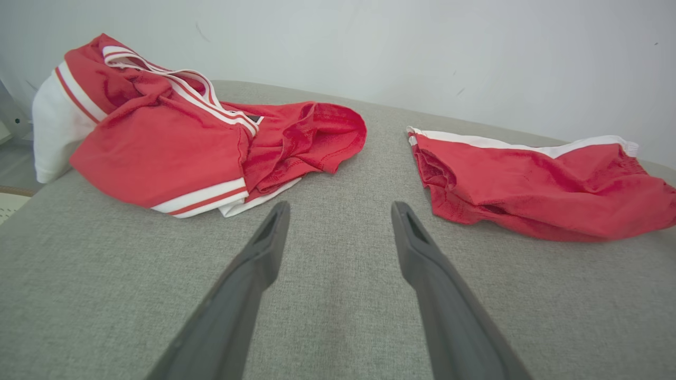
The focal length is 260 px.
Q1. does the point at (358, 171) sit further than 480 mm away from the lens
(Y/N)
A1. N

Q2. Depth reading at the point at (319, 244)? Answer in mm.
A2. Approximately 192 mm

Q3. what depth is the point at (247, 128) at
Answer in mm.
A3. Approximately 216 mm

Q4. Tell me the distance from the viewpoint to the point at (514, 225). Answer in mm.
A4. Approximately 212 mm

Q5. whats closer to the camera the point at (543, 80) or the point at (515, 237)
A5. The point at (515, 237)

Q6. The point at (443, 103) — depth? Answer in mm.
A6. Approximately 587 mm

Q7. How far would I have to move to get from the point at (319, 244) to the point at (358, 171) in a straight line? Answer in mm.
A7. Approximately 90 mm

